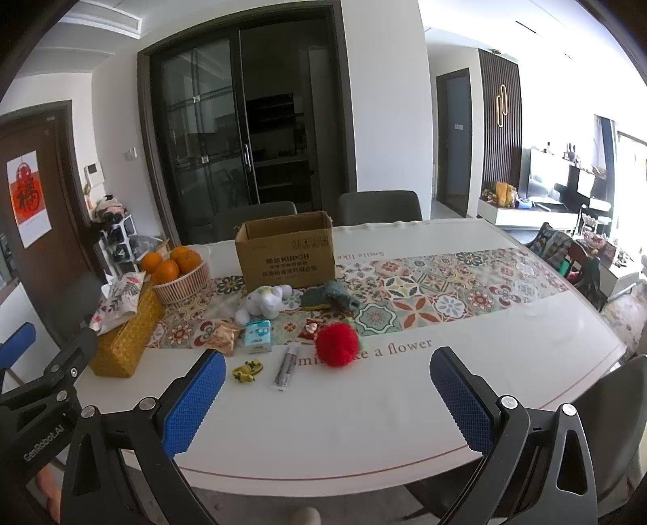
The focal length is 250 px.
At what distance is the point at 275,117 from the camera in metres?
3.016

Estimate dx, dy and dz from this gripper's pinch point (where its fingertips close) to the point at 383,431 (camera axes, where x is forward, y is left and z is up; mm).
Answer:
(179, -82, -189)

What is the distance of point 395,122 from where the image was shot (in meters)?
1.433

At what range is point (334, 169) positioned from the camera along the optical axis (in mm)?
1810

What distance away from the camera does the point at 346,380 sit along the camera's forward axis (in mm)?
396

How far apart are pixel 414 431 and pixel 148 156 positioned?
85.27 inches

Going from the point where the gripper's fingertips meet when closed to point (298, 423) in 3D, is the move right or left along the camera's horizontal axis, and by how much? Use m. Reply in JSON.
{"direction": "left", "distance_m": 0.045}

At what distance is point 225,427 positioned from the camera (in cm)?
32.3

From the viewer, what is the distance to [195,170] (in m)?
1.596

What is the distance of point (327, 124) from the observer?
5.312ft

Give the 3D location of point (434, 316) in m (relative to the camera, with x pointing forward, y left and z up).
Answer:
(0.506, -0.234, -0.083)

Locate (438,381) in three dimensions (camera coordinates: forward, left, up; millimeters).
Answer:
(100, -51, -48)

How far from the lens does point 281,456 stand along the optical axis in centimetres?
28.5

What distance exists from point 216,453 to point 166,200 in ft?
6.443

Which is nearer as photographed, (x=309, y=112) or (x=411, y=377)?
(x=411, y=377)

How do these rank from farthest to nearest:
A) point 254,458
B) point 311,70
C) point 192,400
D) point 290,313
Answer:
point 311,70
point 290,313
point 254,458
point 192,400

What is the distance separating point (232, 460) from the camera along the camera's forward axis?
0.900ft

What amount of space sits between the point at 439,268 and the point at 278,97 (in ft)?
11.504

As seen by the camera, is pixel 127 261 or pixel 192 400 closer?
pixel 192 400

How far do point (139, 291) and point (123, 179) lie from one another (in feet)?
5.761

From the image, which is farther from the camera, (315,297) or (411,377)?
(315,297)

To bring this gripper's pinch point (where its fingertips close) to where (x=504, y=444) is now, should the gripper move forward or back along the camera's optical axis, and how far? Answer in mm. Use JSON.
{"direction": "back", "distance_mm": 83}

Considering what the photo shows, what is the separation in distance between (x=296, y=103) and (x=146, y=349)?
362.1 cm

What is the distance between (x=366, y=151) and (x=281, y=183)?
213.2cm

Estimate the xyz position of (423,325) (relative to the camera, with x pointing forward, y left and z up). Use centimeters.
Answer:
(48.7, -20.0, -9.9)

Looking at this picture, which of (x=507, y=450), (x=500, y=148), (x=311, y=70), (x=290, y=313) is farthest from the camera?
(x=500, y=148)

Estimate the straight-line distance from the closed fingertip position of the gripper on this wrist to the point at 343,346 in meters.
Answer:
0.290
